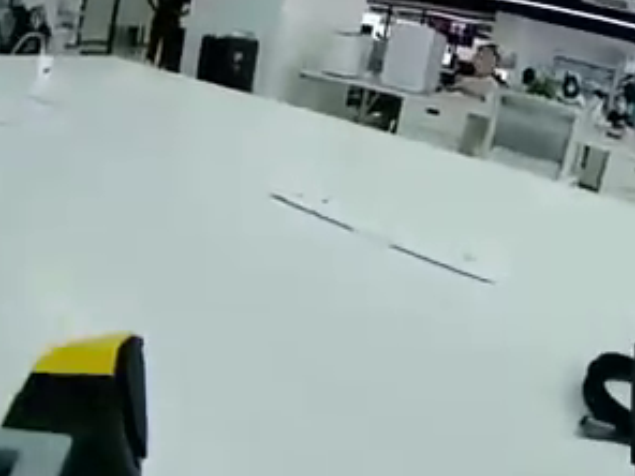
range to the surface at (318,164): 75.0 cm
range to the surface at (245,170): 65.4 cm
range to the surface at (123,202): 47.3 cm
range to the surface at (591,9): 437.6 cm
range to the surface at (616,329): 35.9 cm
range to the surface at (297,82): 321.3 cm
